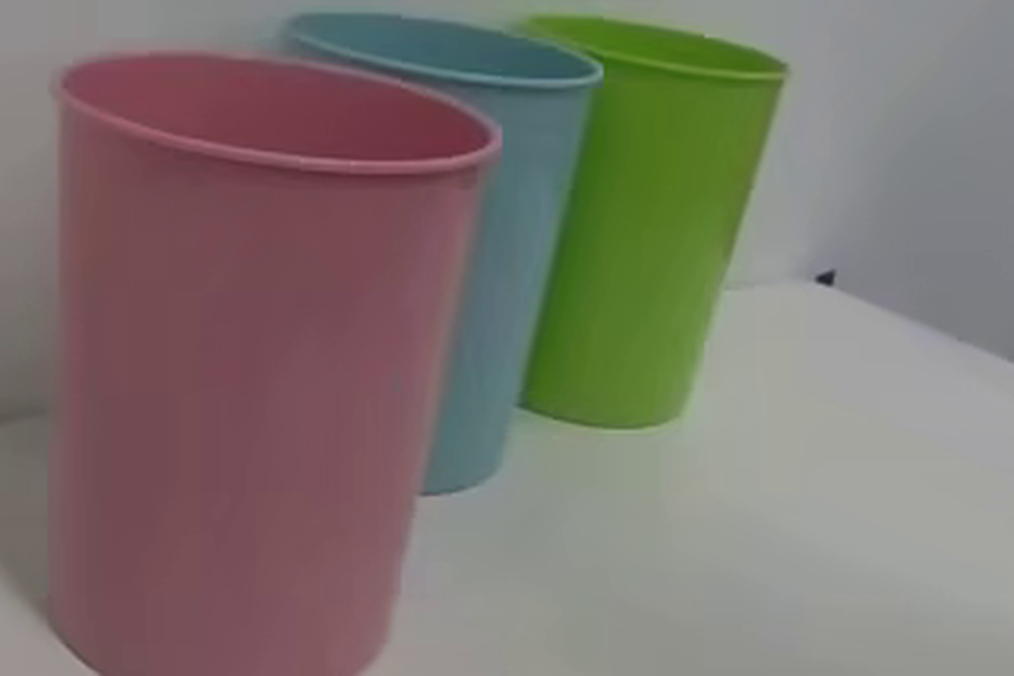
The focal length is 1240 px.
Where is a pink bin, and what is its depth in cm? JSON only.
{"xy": [257, 317], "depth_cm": 40.9}
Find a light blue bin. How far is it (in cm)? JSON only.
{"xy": [541, 108], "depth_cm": 57.8}
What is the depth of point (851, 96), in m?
1.004
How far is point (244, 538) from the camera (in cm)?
44.8
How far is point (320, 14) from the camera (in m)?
0.674
